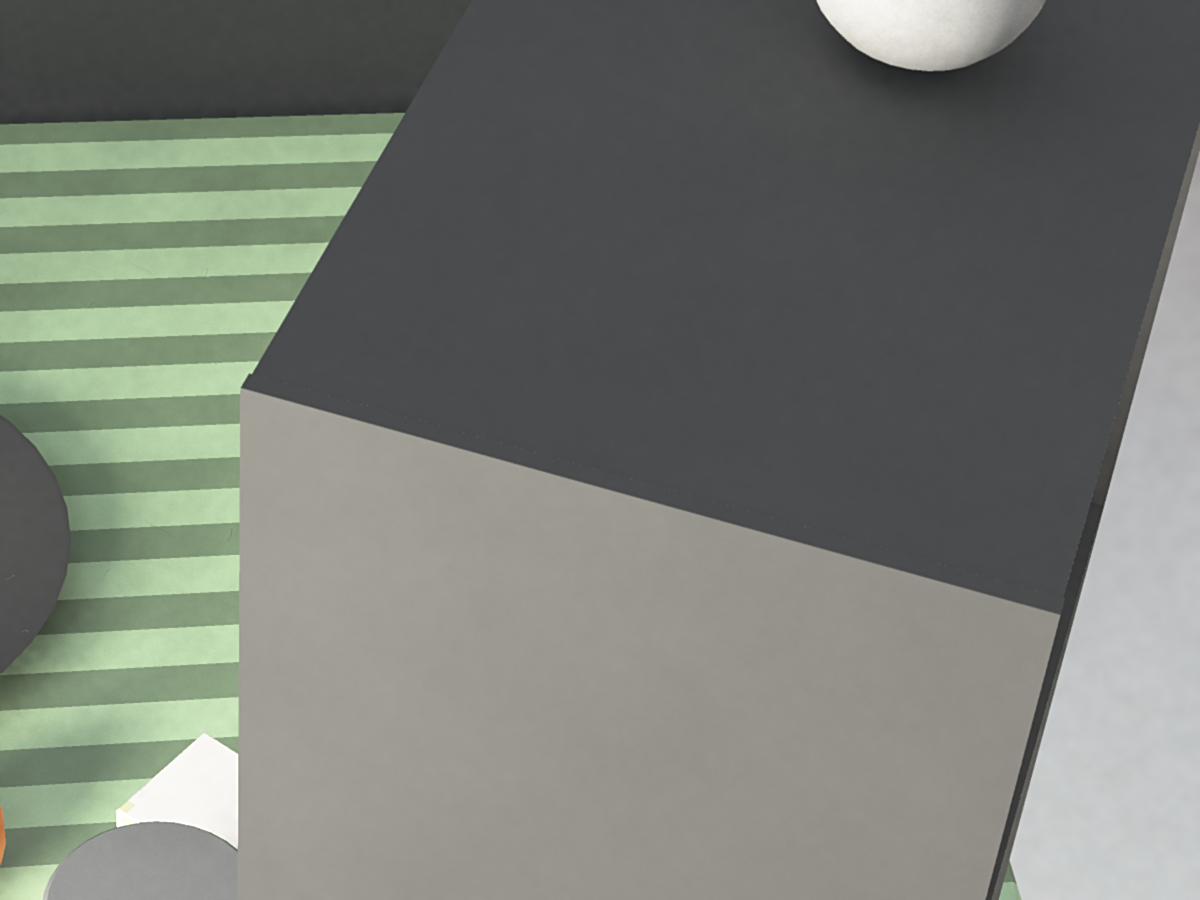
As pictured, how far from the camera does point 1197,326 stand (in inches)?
119.73

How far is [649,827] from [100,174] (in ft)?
3.160

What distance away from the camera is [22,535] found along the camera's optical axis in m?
1.486

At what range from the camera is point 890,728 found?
0.757m

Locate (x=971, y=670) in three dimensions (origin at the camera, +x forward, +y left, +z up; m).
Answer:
(0.736, -0.084, -0.050)

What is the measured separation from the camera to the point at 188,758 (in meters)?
1.358

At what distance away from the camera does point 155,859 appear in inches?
47.62

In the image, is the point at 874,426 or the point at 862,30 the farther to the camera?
the point at 862,30

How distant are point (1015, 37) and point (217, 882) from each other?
1.697 ft

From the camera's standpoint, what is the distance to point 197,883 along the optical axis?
1203 millimetres

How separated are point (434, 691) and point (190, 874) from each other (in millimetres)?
435

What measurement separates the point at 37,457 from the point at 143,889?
14.30 inches

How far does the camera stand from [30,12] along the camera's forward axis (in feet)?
5.584

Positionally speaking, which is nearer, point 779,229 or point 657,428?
point 657,428

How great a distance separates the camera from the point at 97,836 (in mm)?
1215

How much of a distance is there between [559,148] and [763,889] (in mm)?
193

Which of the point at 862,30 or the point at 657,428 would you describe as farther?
the point at 862,30

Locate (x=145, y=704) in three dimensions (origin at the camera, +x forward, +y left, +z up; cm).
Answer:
(144.0, 20.2, -11.3)

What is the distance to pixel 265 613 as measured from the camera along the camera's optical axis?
0.797 metres

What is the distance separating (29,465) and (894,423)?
0.824 metres

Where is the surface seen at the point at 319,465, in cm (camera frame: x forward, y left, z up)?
(75.6, 6.5, -0.4)
